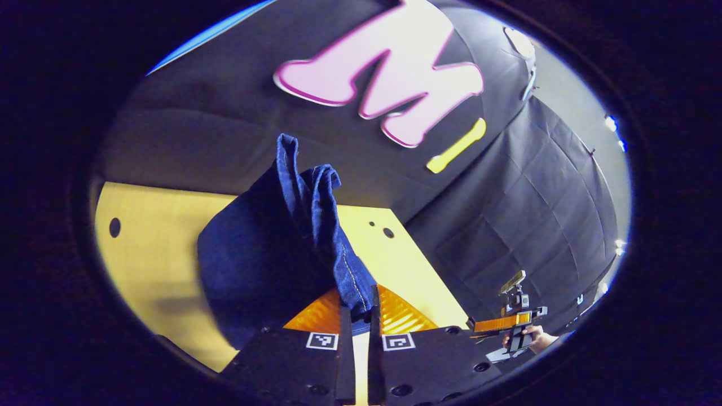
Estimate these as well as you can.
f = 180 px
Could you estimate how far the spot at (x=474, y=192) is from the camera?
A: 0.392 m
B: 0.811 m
B

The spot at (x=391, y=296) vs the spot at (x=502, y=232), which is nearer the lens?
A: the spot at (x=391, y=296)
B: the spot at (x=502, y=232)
A

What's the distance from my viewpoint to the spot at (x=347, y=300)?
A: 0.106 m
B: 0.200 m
A

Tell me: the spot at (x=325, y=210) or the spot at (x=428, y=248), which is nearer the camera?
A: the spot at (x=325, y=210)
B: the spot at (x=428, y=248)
A

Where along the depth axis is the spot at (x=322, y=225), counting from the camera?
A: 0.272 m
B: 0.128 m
B

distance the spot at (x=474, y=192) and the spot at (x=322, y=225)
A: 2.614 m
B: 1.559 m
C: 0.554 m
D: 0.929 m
D

